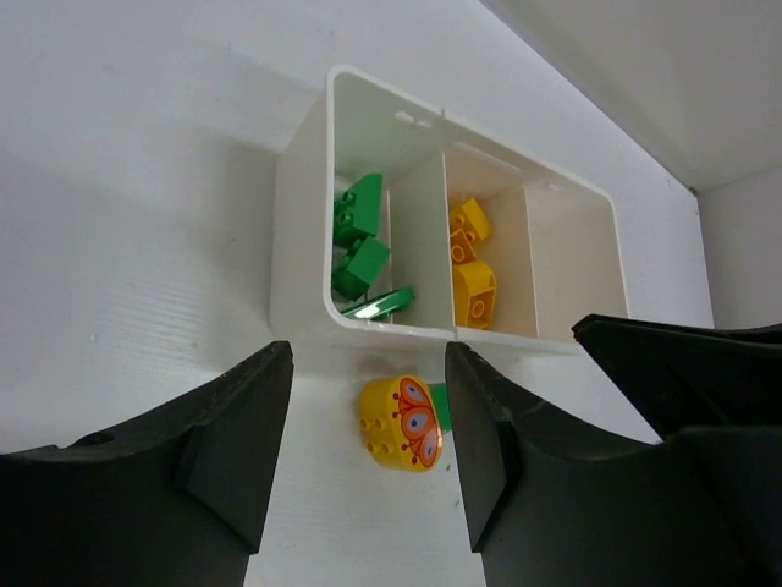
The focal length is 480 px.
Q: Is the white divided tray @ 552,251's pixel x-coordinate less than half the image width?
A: no
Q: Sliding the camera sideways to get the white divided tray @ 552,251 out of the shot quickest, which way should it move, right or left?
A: left
